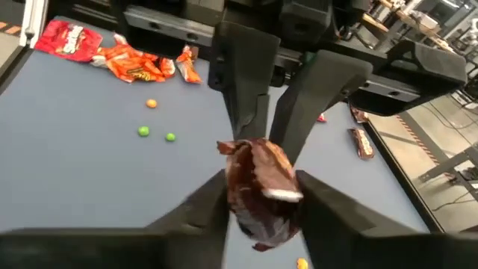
toward the wrapper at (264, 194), the camera-relative depth direction for the orange-red candy packet at (191, 77): closer
toward the wrapper, the camera-relative depth direction for the red candy packet at (69, 40): closer
In this shot, the vertical image direction of the orange-red candy packet at (191, 77) with respect to the wrapper is up.
Horizontal move in the image needed to bring the red candy packet at (69, 40) to the orange-red candy packet at (191, 77): right.
